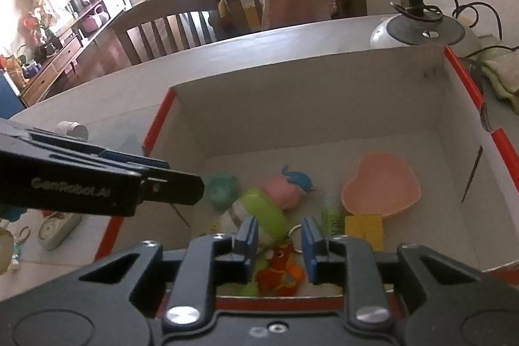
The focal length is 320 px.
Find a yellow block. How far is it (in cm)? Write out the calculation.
Location: (366, 229)
Opposite edges: (344, 233), (384, 233)
Size in the image = 384 - 344 = 40 px
True size ~ 3.1 cm
Depth = focal length * true size / size in the image = 320 * 3.1 / 40 = 24.8 cm
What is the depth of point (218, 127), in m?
0.34
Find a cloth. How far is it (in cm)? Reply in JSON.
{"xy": [518, 78], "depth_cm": 33.5}
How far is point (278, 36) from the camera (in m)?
0.56
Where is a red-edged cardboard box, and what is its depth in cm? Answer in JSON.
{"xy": [312, 104], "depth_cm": 31.7}
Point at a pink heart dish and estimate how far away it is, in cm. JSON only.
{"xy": [381, 190], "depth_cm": 26.9}
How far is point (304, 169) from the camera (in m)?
0.33
